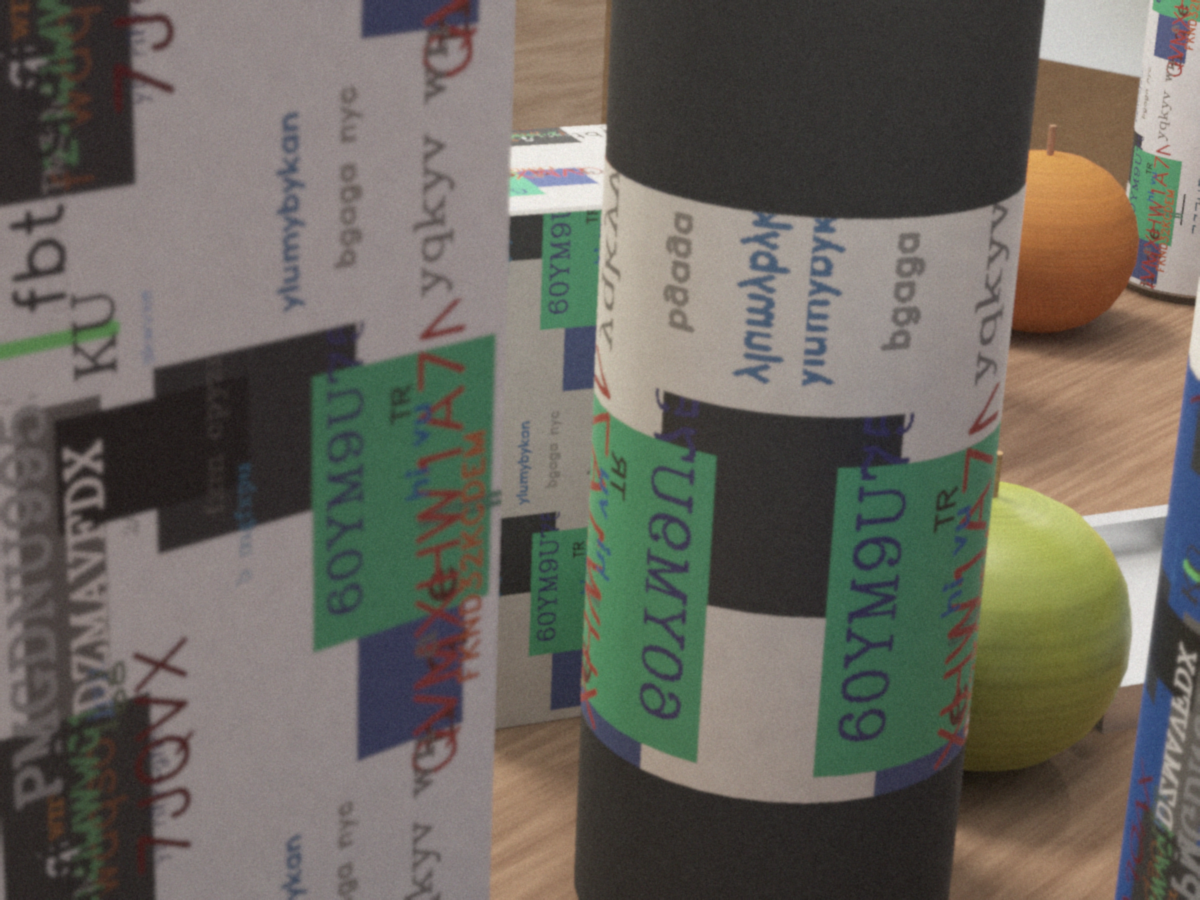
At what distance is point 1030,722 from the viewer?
0.511 meters

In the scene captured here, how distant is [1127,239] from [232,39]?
1.992 feet

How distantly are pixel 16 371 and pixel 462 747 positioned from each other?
86 mm

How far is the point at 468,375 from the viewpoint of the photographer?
0.932 ft

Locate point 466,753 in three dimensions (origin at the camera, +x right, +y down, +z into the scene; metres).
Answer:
(-0.017, 0.038, 0.303)

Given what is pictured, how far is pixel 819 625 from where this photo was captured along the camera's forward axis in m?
0.428

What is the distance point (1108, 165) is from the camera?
4753mm

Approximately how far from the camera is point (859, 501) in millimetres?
420

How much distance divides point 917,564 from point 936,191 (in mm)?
69

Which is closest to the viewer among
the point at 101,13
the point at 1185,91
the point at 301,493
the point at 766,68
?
the point at 101,13

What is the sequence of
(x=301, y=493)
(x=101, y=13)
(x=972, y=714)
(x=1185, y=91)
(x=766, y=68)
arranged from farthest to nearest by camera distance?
(x=1185, y=91)
(x=972, y=714)
(x=766, y=68)
(x=301, y=493)
(x=101, y=13)

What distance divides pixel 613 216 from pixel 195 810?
0.592ft

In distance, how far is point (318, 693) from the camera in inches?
11.12

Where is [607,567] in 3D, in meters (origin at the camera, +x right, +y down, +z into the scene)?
(0.001, 0.022, 0.447)

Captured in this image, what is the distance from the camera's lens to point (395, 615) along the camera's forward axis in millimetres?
287

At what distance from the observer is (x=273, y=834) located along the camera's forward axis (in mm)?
284

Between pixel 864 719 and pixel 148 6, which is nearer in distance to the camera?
pixel 148 6

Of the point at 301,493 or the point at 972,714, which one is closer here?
the point at 301,493

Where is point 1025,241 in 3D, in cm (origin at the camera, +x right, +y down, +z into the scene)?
(14.2, -6.9, 80.4)

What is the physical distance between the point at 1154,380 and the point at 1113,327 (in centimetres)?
5.6

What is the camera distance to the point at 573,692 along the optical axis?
55.1cm

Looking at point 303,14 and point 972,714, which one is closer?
point 303,14

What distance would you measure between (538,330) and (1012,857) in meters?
0.149
